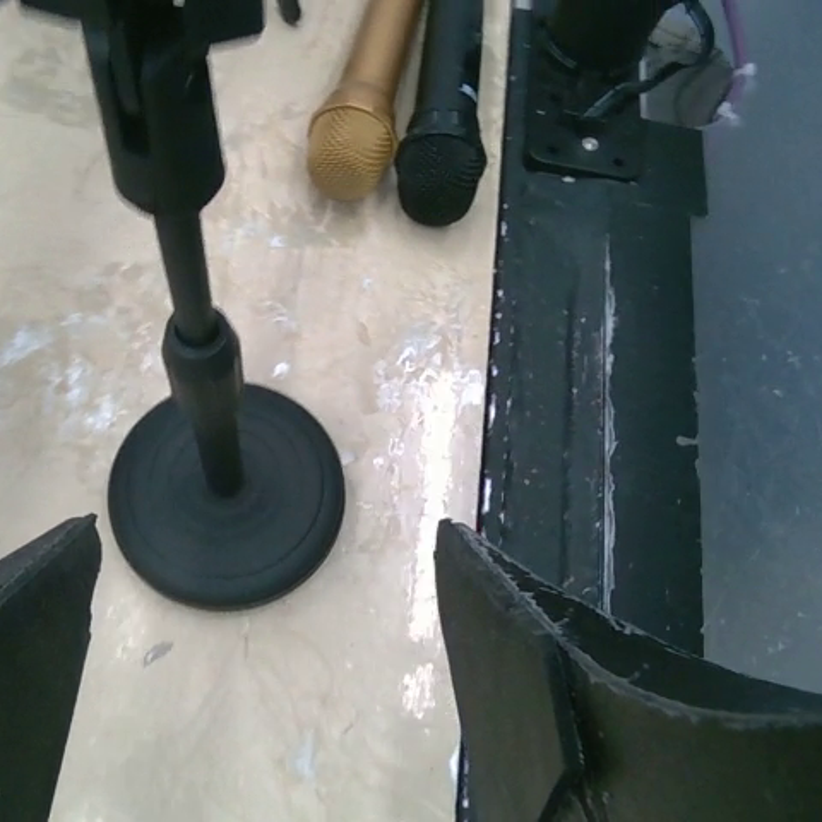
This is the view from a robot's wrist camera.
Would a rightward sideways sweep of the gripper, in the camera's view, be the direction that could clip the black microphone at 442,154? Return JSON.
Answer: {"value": "yes"}
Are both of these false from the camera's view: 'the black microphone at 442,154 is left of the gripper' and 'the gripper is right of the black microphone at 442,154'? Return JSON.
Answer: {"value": "yes"}
